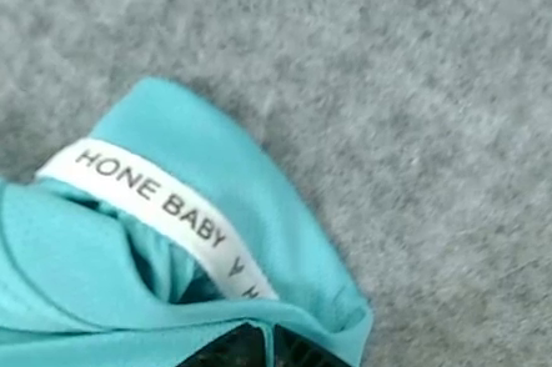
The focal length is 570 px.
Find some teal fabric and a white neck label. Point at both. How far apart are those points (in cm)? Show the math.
Teal fabric: pixel (54, 305), depth ≈ 11.7 cm
White neck label: pixel (124, 180), depth ≈ 10.9 cm
Offset in the image plane ≈ 3.0 cm
Depth offset = 11.7 − 10.9 = 0.8 cm
Total distance = √(offset in the image plane² + depth offset²) = √(3.0² + 0.8²) = 3.1 cm
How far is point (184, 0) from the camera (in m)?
0.108
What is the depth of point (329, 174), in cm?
12.2
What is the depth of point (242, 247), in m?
0.117
